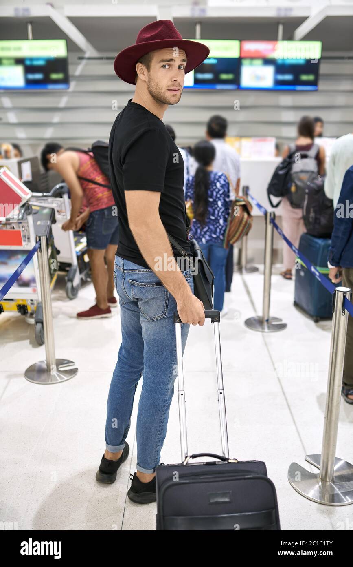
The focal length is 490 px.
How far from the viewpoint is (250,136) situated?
324 inches

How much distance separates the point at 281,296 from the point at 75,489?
10.4 ft

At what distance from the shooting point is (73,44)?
7289mm

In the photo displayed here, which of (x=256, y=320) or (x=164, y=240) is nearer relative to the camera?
(x=164, y=240)

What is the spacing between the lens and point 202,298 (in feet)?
6.18

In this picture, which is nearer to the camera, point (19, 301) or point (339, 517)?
point (339, 517)

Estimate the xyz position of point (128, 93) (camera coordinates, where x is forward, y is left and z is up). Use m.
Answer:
(8.09, 0.78, 3.10)

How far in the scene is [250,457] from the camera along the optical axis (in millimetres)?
2410

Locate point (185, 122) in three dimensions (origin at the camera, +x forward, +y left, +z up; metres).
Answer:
(8.14, -0.15, 2.64)

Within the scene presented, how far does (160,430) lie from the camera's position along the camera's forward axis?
1969mm

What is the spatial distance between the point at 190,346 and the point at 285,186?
2291 millimetres

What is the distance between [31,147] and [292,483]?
7.44 m

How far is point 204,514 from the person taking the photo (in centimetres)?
143

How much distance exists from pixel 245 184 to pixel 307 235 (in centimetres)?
203

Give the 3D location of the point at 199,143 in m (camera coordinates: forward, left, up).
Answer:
(3.57, -0.16, 1.01)

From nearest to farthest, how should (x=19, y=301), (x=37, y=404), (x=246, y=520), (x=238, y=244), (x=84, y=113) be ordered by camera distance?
(x=246, y=520), (x=37, y=404), (x=19, y=301), (x=238, y=244), (x=84, y=113)

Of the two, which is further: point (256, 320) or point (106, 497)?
point (256, 320)

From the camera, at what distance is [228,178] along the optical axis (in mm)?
3732

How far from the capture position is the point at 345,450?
250 centimetres

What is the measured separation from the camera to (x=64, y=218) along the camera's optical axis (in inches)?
178

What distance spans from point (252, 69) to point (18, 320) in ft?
15.6

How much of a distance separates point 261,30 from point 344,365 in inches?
212

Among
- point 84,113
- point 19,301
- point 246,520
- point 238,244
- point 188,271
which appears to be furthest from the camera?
point 84,113
